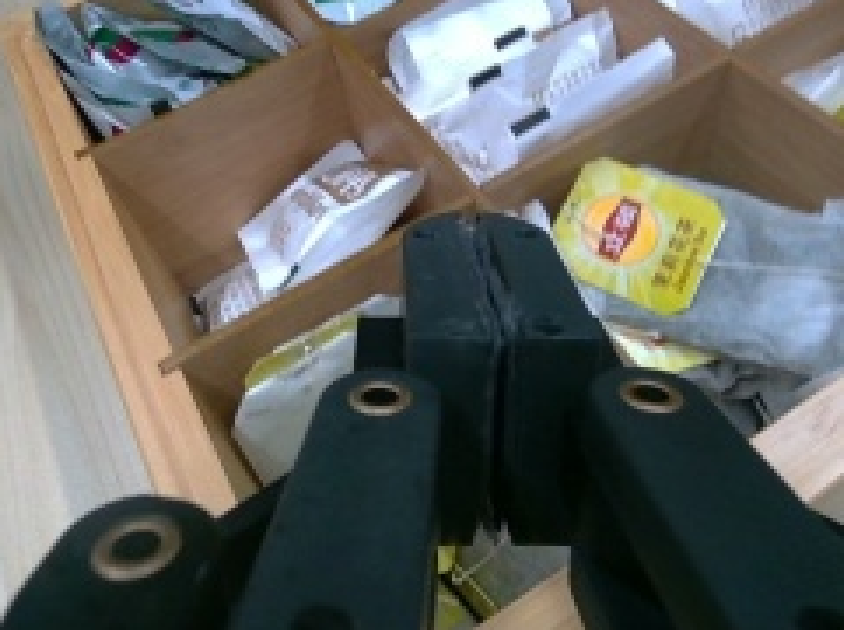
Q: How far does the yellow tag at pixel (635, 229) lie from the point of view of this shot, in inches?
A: I'd say 6.4 in.
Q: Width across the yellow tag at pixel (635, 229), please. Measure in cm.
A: It's about 3.1 cm across.
